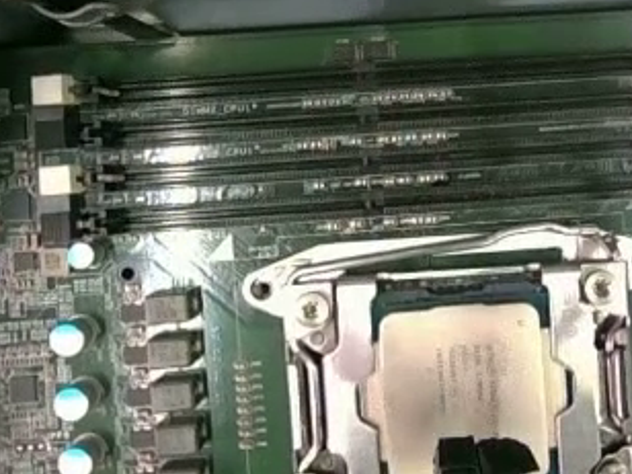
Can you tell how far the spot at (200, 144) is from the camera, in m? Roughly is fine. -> about 0.20 m
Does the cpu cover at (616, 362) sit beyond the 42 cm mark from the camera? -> no
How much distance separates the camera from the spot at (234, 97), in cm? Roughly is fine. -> about 20 cm
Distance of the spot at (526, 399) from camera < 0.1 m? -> no
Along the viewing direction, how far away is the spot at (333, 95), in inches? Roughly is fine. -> about 8 in
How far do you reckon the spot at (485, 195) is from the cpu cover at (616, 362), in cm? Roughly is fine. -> about 5 cm
